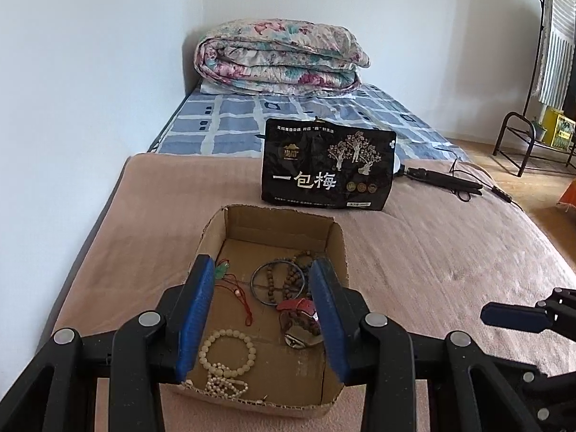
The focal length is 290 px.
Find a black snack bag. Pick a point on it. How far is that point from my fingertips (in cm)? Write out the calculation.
Where the fingertips would meet: at (260, 265), depth ~ 13.1 cm
Black snack bag: at (319, 163), depth ~ 49.8 cm
Forward = object depth - fingertip depth = 49.8 - 13.1 = 36.7 cm
Right of the fingertips ~ 10.1 cm
Down from the fingertips ~ -8.0 cm
Total distance = sqrt(forward**2 + right**2 + down**2) = sqrt(36.7**2 + 10.1**2 + (-8.0)**2) = 38.9 cm
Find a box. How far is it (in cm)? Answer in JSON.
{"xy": [289, 381], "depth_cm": 25.7}
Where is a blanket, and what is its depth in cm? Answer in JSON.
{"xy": [287, 58], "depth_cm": 113.1}
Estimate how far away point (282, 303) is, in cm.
30.2
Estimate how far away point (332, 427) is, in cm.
21.5
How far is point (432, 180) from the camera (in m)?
0.614
